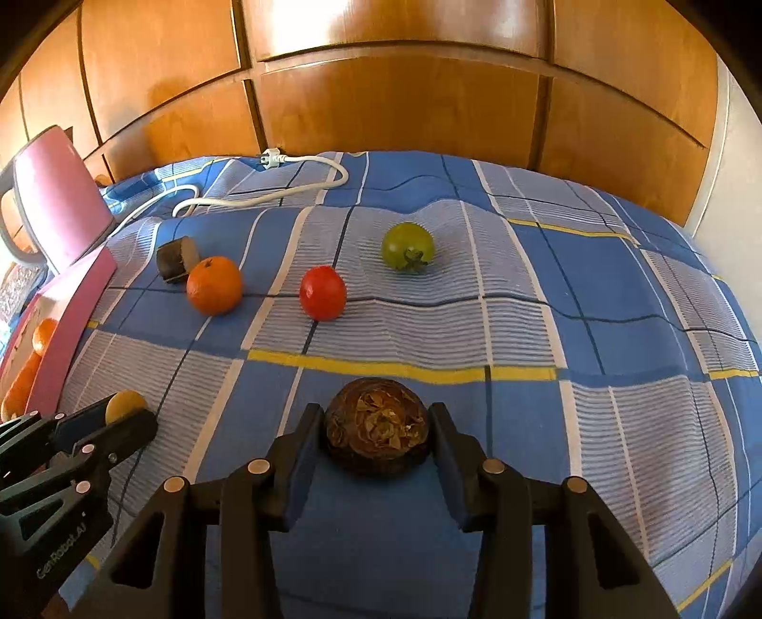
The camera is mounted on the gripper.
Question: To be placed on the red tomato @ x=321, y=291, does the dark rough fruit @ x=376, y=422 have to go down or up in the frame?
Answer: up

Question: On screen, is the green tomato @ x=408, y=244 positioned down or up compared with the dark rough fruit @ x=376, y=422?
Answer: up

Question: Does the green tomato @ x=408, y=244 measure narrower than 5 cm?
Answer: yes

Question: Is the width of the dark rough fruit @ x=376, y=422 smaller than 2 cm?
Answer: no

